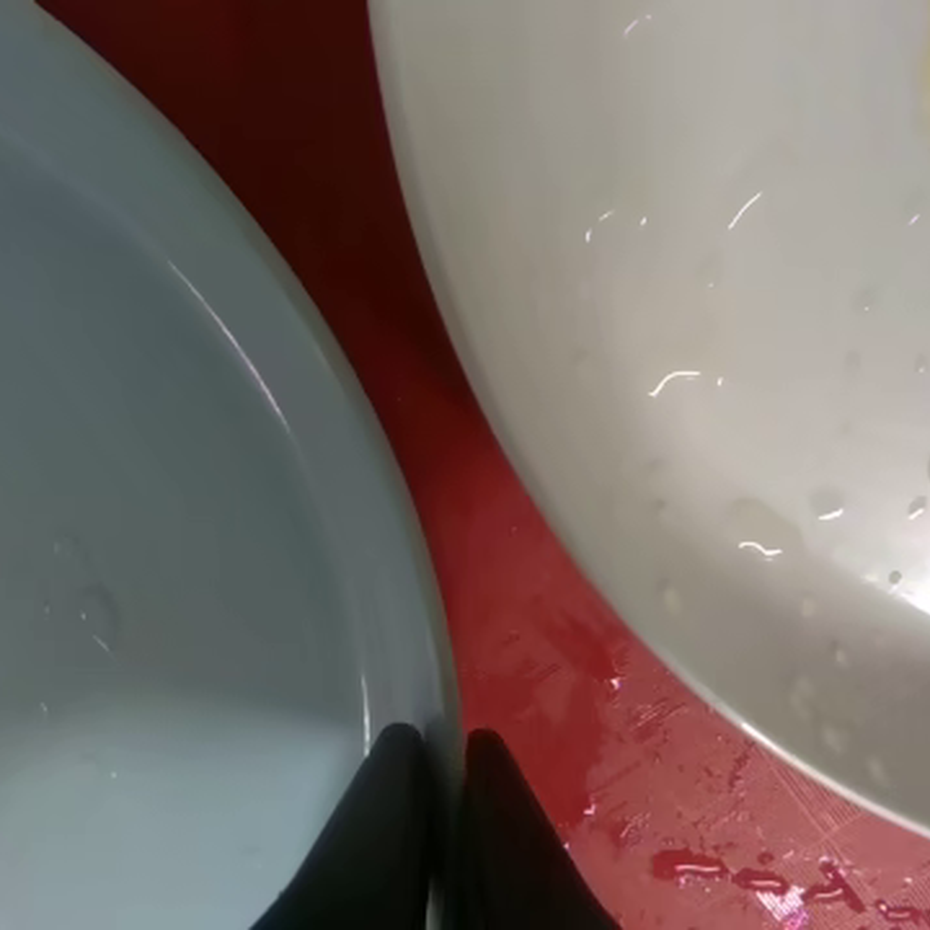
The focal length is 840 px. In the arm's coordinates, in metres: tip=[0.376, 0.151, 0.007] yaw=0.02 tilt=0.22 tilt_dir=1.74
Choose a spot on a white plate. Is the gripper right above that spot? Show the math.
White plate: at (846, 241)
Spot straight below the gripper: (441, 720)
Error right in the image: about 0.041 m
Error up in the image: about 0.058 m
Image right, in the arm's axes = (cos(yaw), sin(yaw)) = (cos(0.02), sin(0.02)) = (1.000, 0.020)
Image up, in the arm's axes = (-sin(yaw), cos(yaw)) = (-0.020, 1.000)
Move = error right * image right + error up * image up = 0.041 * (1.000, 0.020) + 0.058 * (-0.020, 1.000) = (0.040, 0.059) m
Target = tip + move = (0.376, 0.151) + (0.040, 0.059) = (0.416, 0.210) m
Length of the move = sqrt(0.040^2 + 0.059^2) = 0.071 m
Lined up (within 0.02 m)? 0.071 >= 0.02, so no
